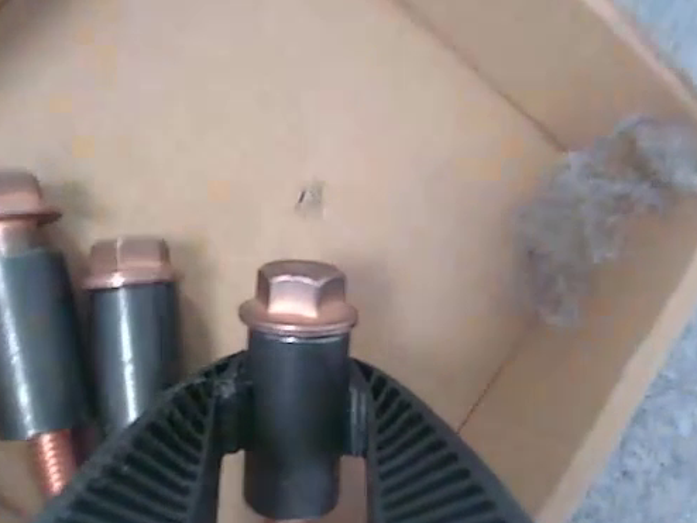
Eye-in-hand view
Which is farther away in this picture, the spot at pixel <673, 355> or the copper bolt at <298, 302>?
the spot at pixel <673, 355>
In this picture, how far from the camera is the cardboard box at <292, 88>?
around 15.2 cm
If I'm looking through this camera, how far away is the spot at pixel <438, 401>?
around 14.8 cm
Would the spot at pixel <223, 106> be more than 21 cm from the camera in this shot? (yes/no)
no
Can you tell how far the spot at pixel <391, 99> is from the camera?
around 15.9 cm
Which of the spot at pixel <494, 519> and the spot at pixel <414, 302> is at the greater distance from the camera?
the spot at pixel <414, 302>
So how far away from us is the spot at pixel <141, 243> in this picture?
around 12.3 cm
